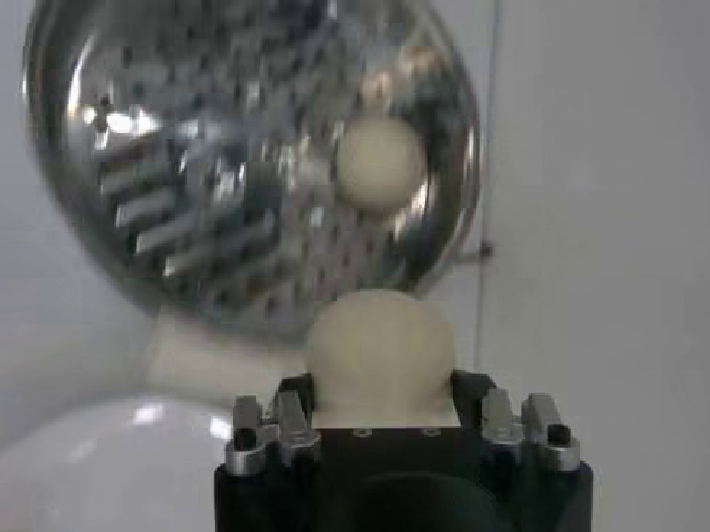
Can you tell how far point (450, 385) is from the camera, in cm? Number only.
22.8
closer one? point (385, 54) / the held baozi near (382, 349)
held baozi near (382, 349)
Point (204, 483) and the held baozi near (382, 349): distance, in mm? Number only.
329
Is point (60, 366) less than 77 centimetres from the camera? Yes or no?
yes
